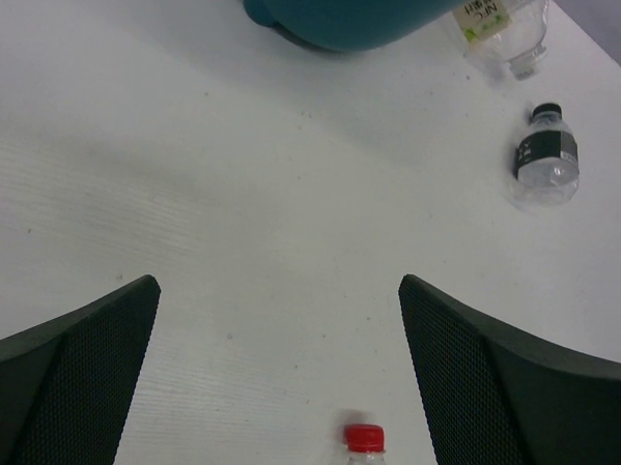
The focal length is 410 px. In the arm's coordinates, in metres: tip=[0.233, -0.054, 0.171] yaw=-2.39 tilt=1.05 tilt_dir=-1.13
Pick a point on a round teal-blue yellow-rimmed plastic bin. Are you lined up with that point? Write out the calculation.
Round teal-blue yellow-rimmed plastic bin: pixel (338, 17)
Going straight down, the gripper lands at: (173, 294)
Offset right in the image ~ 0.094 m
Offset up in the image ~ 0.204 m
Image right, in the arm's axes = (cos(yaw), sin(yaw)) = (cos(-2.39), sin(-2.39)) = (-0.731, -0.683)
Image up, in the arm's axes = (-sin(yaw), cos(yaw)) = (0.683, -0.731)
Move = offset right * image right + offset up * image up = 0.094 * (-0.731, -0.683) + 0.204 * (0.683, -0.731) = (0.071, -0.213) m
New position = tip + move = (0.233, -0.054) + (0.071, -0.213) = (0.304, -0.267) m
Length of the move = sqrt(0.071**2 + (-0.213)**2) = 0.225 m
Lined up (within 0.02 m)? 0.225 >= 0.02, so no
